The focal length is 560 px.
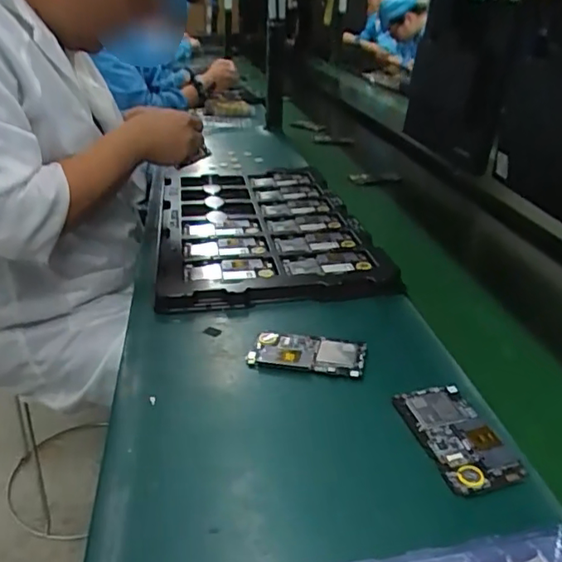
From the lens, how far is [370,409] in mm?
535

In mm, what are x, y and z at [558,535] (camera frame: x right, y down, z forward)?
(184, 169, 370)

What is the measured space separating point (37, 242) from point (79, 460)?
88.5 cm

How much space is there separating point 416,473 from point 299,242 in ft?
1.544

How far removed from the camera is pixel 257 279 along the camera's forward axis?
75.1 centimetres

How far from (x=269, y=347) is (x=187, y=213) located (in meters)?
0.442

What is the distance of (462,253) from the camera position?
4.042 ft

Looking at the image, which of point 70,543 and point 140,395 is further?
point 70,543

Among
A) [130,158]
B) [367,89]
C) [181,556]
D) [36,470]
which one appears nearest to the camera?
[181,556]

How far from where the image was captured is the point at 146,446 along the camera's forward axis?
50.0 centimetres

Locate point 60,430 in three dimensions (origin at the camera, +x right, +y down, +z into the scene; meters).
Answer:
(-0.580, 0.395, 1.473)

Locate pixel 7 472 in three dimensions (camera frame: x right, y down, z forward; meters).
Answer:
(-0.669, 0.466, 1.363)

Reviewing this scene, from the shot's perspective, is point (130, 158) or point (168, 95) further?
point (168, 95)

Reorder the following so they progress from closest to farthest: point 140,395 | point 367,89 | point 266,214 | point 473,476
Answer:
point 473,476, point 140,395, point 266,214, point 367,89

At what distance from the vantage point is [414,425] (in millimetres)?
512

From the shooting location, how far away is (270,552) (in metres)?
0.406

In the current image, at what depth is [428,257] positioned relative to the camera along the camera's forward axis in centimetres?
126.5

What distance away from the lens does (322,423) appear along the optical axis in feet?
1.700

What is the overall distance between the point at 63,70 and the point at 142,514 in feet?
2.125

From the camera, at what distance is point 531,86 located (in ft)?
2.964

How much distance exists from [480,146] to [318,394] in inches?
28.50

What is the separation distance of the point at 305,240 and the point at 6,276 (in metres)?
0.454

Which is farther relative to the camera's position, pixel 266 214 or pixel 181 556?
pixel 266 214
